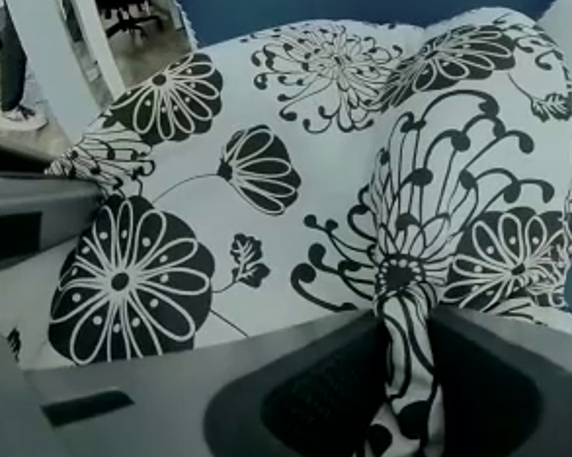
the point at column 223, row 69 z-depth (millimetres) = 170
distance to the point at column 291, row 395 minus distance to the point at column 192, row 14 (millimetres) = -195
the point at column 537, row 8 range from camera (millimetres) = 140
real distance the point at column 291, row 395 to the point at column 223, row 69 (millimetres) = 169
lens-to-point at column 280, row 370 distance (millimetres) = 78
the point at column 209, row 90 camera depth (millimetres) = 170
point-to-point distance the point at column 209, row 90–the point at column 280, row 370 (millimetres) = 153
